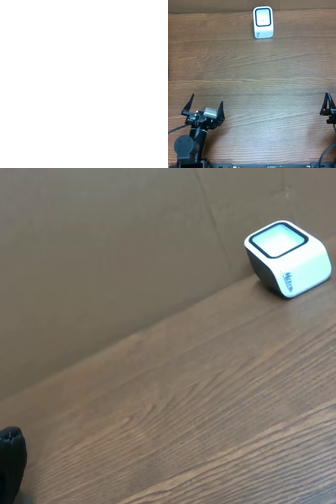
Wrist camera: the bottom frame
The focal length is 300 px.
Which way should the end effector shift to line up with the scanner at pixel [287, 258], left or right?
right

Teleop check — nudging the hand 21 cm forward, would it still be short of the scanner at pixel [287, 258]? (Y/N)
Y

